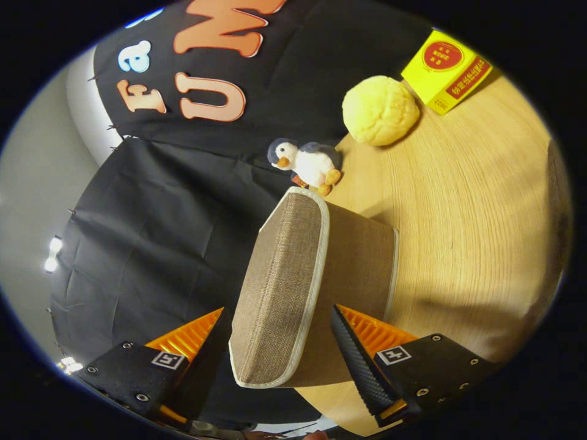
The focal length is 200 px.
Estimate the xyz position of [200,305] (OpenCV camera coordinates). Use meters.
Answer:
(-0.403, 0.429, 0.733)

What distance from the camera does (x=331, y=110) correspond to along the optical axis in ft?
1.90

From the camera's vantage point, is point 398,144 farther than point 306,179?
No

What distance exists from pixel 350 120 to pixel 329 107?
0.35m

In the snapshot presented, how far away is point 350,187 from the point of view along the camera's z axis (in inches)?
18.02

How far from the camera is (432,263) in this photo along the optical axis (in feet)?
0.61

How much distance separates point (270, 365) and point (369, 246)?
0.624 ft

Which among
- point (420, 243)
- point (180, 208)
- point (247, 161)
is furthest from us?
point (247, 161)

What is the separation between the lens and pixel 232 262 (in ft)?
2.82

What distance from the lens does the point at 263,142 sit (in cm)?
86.0

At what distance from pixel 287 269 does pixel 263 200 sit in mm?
854

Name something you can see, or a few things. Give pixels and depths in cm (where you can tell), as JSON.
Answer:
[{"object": "yellow bun-shaped ball", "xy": [380, 109], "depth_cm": 25.7}, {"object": "yellow carton", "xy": [445, 70]}, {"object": "storage box", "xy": [361, 269], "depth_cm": 22.0}, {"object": "small plush penguin", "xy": [308, 162], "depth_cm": 51.2}, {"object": "wooden table", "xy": [471, 201]}]

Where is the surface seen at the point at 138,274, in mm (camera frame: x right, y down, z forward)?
(-710, 280, 690)

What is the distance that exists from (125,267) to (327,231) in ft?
3.21

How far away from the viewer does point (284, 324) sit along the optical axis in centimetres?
16.0

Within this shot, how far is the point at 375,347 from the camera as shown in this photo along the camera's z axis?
7.8 cm

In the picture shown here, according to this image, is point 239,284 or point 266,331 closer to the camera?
point 266,331

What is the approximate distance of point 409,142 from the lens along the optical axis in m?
0.29
